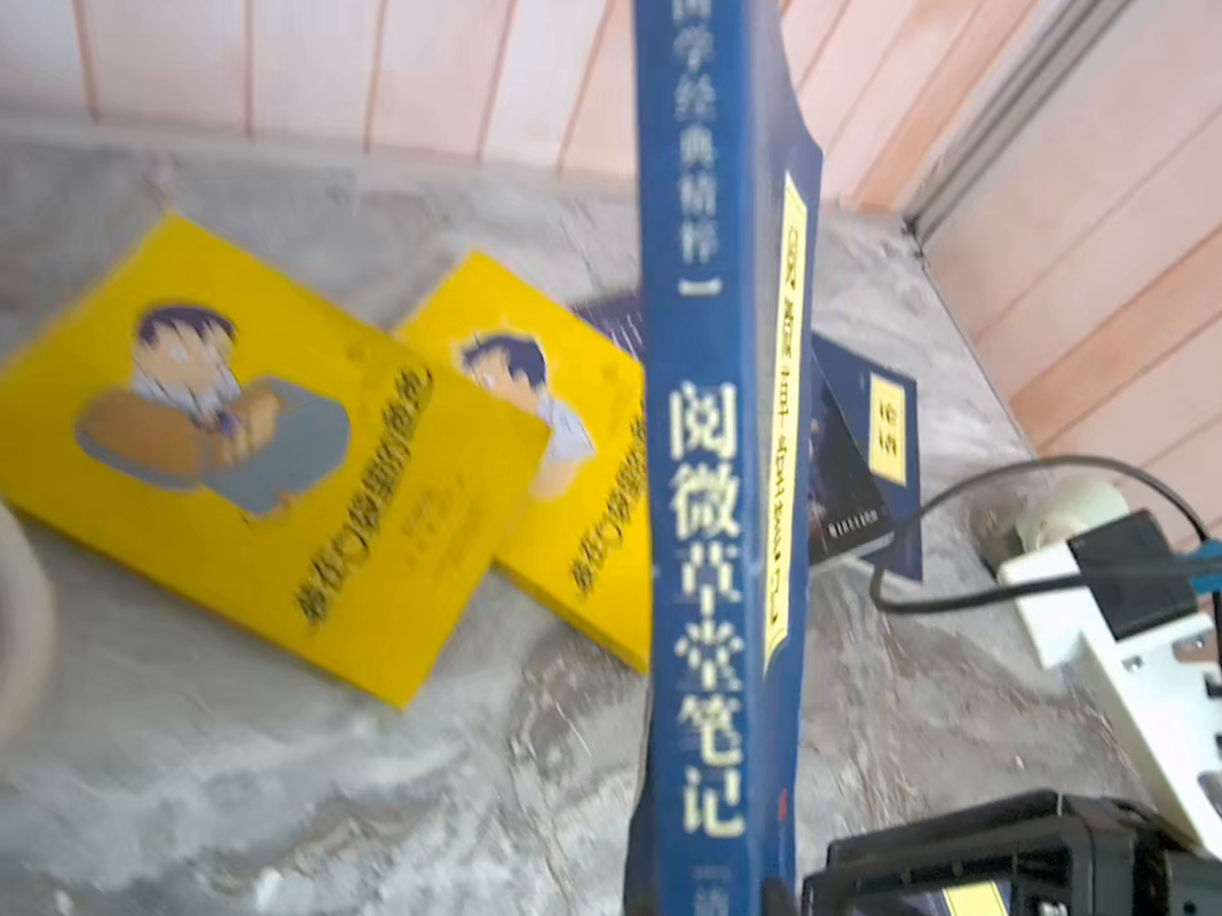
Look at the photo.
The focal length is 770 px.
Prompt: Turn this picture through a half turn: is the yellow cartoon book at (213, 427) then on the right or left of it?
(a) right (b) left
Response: (a) right

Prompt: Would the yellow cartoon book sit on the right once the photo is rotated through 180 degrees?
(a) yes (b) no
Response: (a) yes

